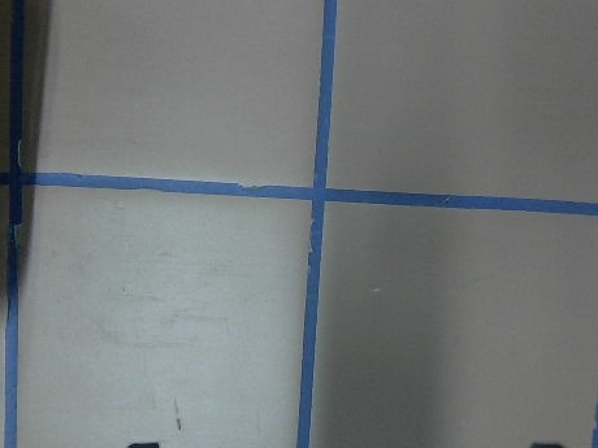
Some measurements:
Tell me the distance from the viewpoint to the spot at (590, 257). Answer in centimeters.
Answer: 47.8 centimeters
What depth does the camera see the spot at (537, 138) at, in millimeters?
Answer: 472 millimeters
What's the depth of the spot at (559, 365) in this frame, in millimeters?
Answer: 483 millimeters
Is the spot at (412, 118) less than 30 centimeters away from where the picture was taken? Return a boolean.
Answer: False
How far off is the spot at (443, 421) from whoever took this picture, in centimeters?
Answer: 48.5 centimeters
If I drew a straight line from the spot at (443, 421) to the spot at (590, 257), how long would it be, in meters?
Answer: 0.175 meters
